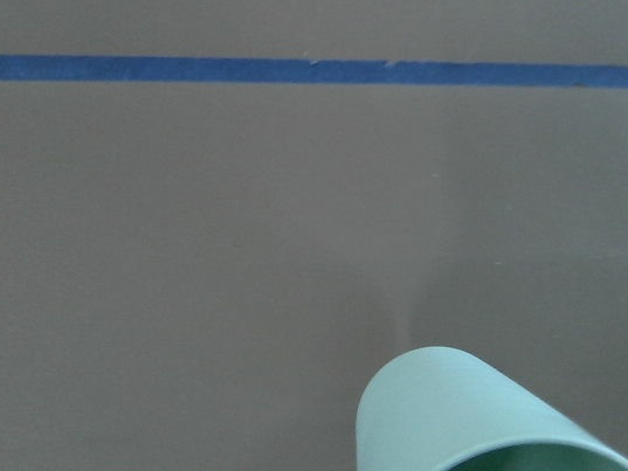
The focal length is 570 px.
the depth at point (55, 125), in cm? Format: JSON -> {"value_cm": 24.3}
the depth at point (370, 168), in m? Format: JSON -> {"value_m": 0.248}
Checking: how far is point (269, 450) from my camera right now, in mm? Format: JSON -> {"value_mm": 258}
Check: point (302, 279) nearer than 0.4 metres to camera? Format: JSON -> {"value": true}
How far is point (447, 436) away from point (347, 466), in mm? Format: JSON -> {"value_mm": 127}
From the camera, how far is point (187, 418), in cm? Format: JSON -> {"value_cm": 25.6}
